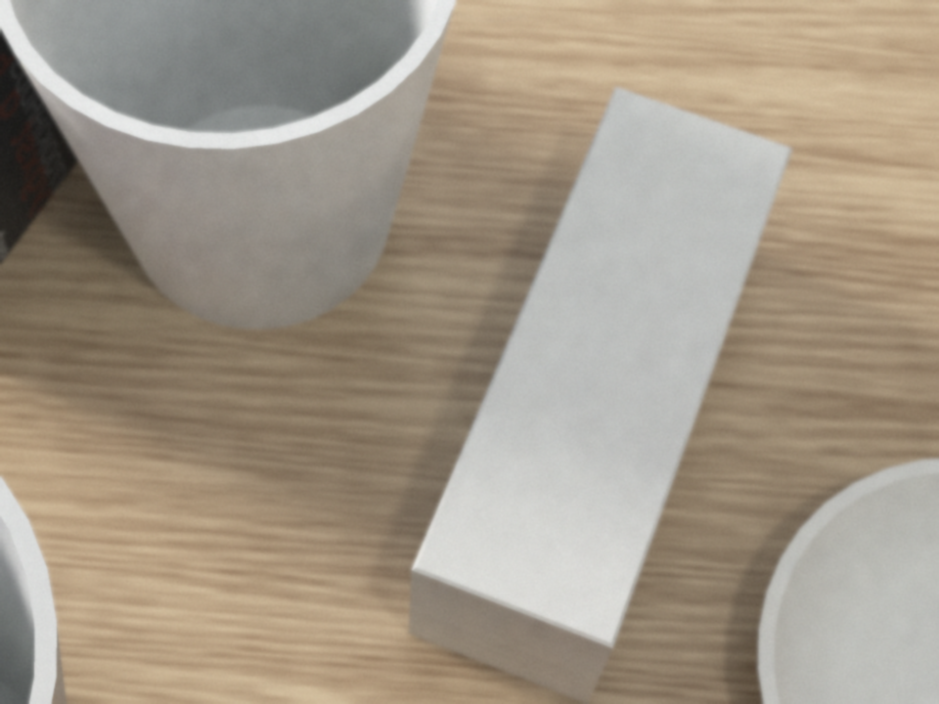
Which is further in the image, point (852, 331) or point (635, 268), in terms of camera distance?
point (852, 331)

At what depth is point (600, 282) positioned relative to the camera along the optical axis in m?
0.34

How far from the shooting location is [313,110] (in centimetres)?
39.2

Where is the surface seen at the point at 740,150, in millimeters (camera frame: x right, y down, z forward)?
(55, -41, 349)

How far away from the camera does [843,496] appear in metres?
0.34

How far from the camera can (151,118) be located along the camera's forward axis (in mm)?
377

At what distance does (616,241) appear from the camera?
339mm

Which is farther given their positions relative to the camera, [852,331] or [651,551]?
[852,331]

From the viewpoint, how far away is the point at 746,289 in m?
0.38

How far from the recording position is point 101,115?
0.937 ft

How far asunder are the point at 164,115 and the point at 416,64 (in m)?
0.11

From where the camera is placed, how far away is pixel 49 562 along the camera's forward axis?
350mm

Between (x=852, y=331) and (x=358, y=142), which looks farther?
(x=852, y=331)

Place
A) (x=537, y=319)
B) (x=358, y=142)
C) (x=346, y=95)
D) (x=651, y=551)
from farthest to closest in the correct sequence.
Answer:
(x=346, y=95) → (x=651, y=551) → (x=537, y=319) → (x=358, y=142)

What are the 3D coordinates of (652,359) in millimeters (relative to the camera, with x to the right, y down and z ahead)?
(35, 1, 329)

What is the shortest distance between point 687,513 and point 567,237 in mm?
66

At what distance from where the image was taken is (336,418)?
367mm

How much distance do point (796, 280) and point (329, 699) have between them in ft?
0.46

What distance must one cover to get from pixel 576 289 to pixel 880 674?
99mm

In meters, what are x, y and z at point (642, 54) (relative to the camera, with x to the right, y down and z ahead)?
(0.041, -0.071, 0.410)

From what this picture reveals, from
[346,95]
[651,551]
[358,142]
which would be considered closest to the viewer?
[358,142]

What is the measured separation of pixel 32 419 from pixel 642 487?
13.3cm

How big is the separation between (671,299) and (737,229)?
0.02 meters
